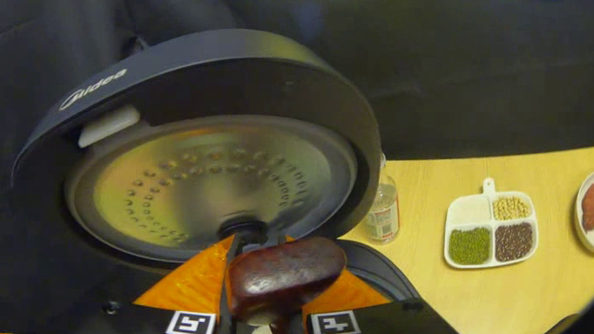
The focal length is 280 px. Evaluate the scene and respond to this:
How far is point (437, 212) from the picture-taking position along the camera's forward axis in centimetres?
44.5

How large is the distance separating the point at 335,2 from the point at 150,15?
0.545m

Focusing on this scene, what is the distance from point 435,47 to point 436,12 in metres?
0.077

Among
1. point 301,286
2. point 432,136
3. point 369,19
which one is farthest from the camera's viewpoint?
point 432,136

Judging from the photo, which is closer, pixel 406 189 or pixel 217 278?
pixel 217 278

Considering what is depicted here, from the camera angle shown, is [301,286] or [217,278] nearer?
[301,286]

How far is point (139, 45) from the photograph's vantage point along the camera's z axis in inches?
25.18

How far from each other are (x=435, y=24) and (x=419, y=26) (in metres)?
0.034

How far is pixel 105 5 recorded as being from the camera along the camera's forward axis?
551 mm

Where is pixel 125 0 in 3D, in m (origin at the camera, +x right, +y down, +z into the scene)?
(-0.520, -0.566, 0.569)

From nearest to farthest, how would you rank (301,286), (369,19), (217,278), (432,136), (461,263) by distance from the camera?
1. (301,286)
2. (217,278)
3. (461,263)
4. (369,19)
5. (432,136)

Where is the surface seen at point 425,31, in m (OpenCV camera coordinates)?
(0.250, -0.266, 0.409)

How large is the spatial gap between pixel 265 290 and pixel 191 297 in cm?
3.5

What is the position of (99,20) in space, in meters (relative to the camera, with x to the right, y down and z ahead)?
(-0.616, -0.499, 0.574)

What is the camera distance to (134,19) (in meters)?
0.608

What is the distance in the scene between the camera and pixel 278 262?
2.89 inches

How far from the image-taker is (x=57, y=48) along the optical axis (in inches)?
21.93

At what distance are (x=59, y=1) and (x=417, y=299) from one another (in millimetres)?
1129

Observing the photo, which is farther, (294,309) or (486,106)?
(486,106)

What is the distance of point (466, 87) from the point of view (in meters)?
0.453

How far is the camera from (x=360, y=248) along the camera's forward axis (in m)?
0.255

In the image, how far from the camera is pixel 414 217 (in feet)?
1.506

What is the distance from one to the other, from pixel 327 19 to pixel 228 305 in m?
0.554
